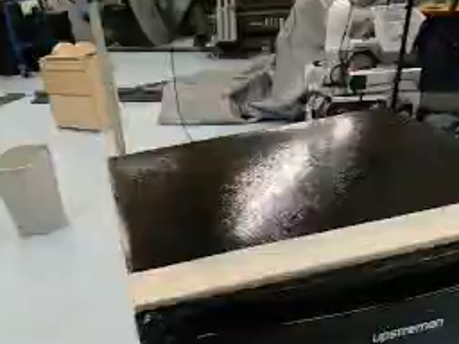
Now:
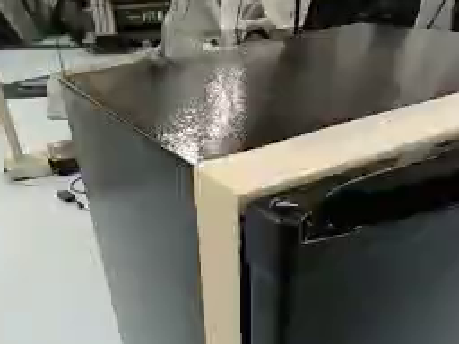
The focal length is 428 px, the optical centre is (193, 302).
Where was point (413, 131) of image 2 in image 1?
[288, 263]
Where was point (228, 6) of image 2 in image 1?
[332, 31]
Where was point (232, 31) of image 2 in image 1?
[335, 53]
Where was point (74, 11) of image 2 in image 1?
[201, 16]
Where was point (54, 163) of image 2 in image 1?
hidden
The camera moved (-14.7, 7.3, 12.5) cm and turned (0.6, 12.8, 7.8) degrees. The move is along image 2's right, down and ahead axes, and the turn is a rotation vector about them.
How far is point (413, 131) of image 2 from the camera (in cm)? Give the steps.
Match in image 1: (288, 263)
Lens distortion: small
With the camera's turn undone = (288, 263) rotated by (-0.6, -12.8, -7.8) degrees = (185, 263)
Shift in x = 185 - 413 = -228 px
Pixels from centre = 185 - 193 = -8 px
Depth = (focal length × move right - pixels from centre × move ahead) / shift = (428 × (-14.7) - (-8) × 12.5) / (-228) = (-6291.6 - (-100)) / (-228) = -6191.6 / (-228) = 27.2 cm
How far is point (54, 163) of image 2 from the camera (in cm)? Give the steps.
Match in image 1: hidden, so can't triangulate
Depth by eye ≈ 229.3 cm
